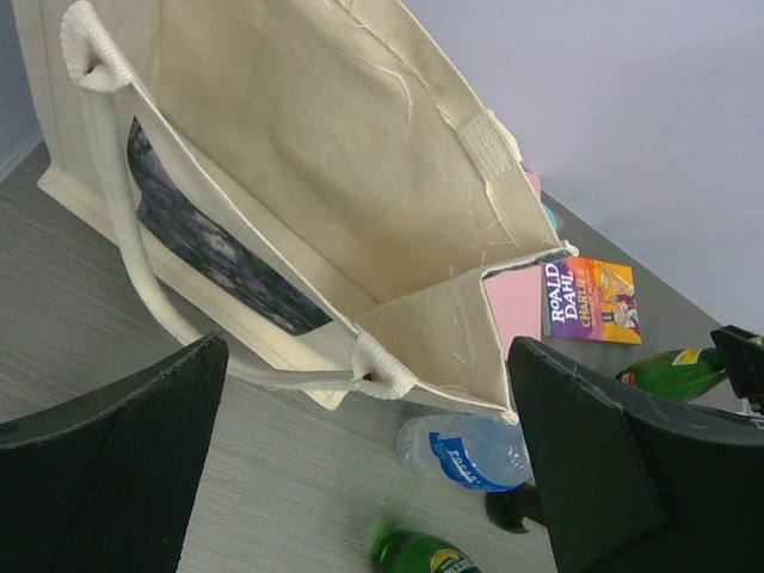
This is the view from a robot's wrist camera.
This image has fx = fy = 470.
Prompt: So in this frame, is the bag at (299,164) off to the left or the right of the gripper?
Response: left

Prompt: The gripper stays where it is. In which sideways direction in the picture should the green Perrier bottle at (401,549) be moved to line up with it?
Response: left

Prompt: On screen, must the green Perrier bottle move down or up to reach the bag at (299,164)?
Response: up

